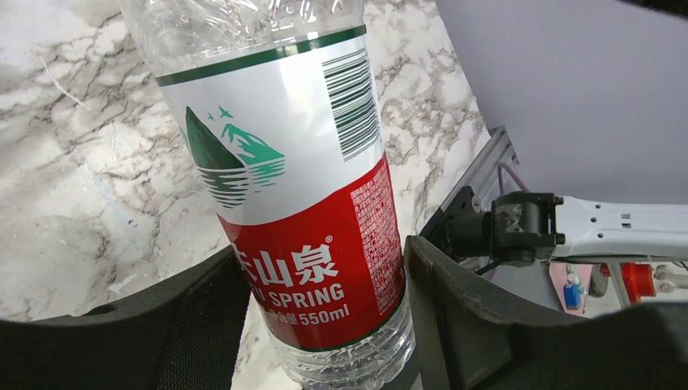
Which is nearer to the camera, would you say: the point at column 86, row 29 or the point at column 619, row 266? the point at column 86, row 29
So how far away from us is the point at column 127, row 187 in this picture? 252 mm
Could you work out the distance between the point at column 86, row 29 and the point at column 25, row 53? 42 mm
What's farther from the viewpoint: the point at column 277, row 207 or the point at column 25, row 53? the point at column 25, row 53
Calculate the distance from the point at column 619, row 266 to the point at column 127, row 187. 1457 mm
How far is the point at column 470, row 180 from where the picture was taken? 594 mm
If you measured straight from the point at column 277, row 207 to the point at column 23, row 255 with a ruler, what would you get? 217 mm
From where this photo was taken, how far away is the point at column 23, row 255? 210 mm
